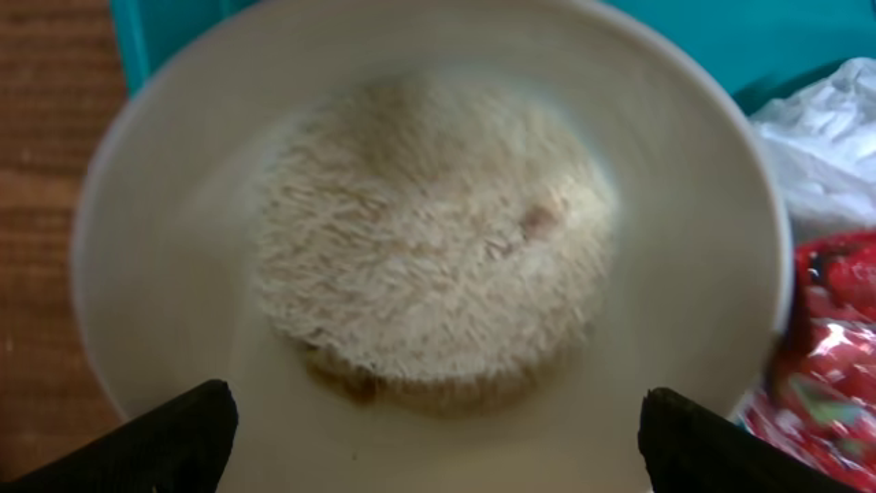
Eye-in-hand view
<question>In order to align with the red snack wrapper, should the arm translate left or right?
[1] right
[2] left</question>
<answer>1</answer>
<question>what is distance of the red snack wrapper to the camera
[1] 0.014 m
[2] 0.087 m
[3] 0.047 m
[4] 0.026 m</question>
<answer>2</answer>
